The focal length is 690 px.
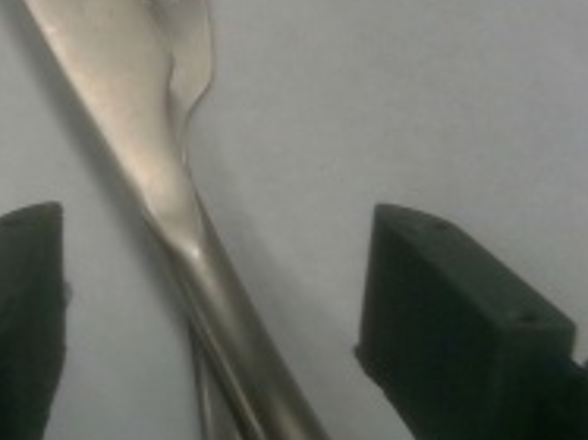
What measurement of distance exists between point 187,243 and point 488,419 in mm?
74

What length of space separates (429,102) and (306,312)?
51 mm

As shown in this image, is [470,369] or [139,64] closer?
[470,369]

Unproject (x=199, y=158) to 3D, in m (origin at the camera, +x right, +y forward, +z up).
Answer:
(-0.020, 0.141, 0.013)

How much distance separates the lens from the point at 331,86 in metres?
0.148

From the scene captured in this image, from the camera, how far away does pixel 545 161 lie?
15.4 cm

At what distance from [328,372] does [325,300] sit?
1.4cm

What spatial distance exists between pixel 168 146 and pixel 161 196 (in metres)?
0.011

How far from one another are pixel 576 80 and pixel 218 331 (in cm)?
9.2

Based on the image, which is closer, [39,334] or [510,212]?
[39,334]

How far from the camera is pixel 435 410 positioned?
0.287 ft

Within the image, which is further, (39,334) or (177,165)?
(177,165)

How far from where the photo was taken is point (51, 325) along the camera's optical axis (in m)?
0.090

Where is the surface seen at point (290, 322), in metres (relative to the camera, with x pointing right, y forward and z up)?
(-0.001, 0.140, -0.020)

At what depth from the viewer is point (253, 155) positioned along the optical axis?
0.143 metres

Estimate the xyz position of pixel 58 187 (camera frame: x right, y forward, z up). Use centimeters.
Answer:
(-4.8, 13.5, 0.7)

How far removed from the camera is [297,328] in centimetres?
14.1

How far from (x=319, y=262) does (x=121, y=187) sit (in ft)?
0.142

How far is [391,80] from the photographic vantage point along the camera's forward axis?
15.0cm

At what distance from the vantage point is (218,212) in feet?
0.461

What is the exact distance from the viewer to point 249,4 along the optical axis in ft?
0.480
